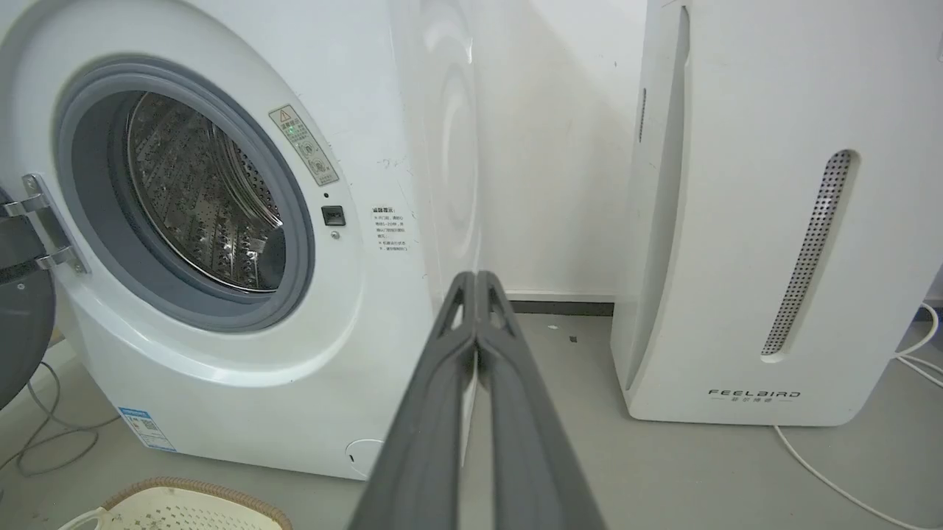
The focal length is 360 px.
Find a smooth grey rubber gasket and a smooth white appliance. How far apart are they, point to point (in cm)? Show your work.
Smooth grey rubber gasket: at (211, 306), depth ≈ 52.0 cm
Smooth white appliance: at (784, 241), depth ≈ 45.5 cm
Difference in the image plane ≈ 78.7 cm
Depth difference = 52.0 − 45.5 = 6.5 cm
Distance = √(difference in the image plane² + depth difference²) = √(78.7² + 6.5²) = 79.0 cm
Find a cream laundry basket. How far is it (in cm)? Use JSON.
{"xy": [168, 503], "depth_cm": 48.1}
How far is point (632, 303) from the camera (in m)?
0.63
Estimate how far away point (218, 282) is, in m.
0.58
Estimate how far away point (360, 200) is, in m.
0.35
